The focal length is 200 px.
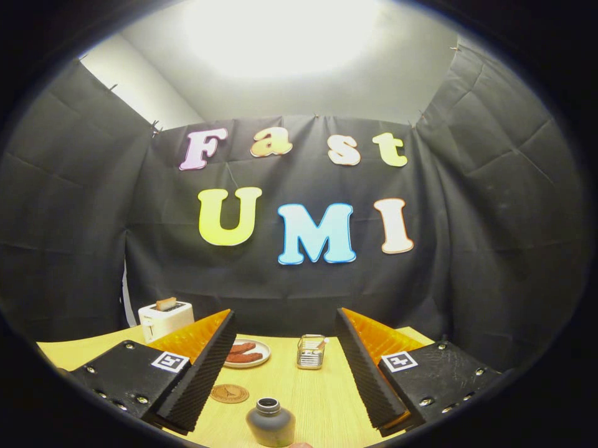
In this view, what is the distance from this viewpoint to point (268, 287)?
788 millimetres

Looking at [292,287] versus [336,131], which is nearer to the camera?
[292,287]

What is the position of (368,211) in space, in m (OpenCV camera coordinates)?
(0.306, -0.063, 0.863)

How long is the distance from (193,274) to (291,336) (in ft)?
1.779

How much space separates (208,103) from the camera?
221.8 centimetres

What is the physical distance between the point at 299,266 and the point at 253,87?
254.4 cm

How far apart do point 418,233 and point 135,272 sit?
1.482 m

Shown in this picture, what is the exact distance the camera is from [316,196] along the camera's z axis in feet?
2.924

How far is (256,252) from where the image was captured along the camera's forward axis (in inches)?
32.79

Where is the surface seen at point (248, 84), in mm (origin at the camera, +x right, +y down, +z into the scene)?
(-590, -2044, 1929)

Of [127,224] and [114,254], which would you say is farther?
[127,224]

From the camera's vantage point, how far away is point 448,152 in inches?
29.64

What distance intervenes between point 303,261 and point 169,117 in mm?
2502

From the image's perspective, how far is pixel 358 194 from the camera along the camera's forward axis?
0.890 meters

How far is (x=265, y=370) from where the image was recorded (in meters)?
0.404

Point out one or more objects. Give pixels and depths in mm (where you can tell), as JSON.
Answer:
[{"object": "white plate", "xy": [262, 350], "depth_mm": 509}, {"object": "small dark grey bottle", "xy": [271, 423]}, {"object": "clear glass cup", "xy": [311, 351]}, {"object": "wooden table", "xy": [313, 398]}, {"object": "white toaster", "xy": [165, 318], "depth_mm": 458}, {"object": "round brown coaster", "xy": [229, 393]}]

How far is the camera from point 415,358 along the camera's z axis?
0.060 meters

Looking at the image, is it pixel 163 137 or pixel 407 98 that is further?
pixel 407 98
